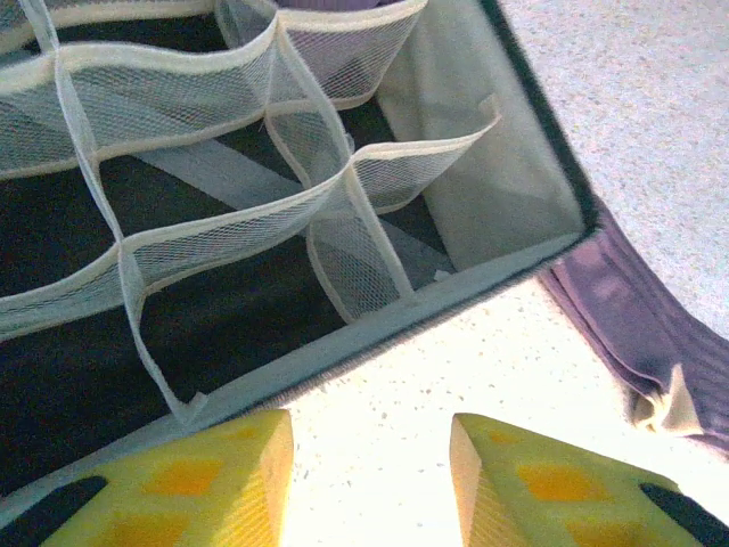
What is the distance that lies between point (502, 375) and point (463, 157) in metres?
0.131

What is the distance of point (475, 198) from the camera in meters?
0.218

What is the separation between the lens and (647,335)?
0.298m

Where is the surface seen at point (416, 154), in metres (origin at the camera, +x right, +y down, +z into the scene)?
(0.021, -0.048, 0.178)

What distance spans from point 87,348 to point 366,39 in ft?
0.587

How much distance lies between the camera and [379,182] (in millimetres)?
193

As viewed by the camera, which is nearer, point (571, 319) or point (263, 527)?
point (263, 527)

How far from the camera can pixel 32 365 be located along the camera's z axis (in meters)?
0.182

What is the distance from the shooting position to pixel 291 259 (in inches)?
8.99

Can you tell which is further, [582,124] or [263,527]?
[582,124]

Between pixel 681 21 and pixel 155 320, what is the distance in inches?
20.52

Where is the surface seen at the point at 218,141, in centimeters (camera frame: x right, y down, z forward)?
(-7.5, -6.7, 22.6)

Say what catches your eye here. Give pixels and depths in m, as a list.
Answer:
- counter (433, 377): 0.247 m

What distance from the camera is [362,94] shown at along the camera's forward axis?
239 mm

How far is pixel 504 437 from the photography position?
0.251 ft

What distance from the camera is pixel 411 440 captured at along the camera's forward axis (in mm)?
235

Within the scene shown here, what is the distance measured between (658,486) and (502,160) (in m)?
0.155

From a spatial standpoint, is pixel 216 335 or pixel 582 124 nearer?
pixel 216 335
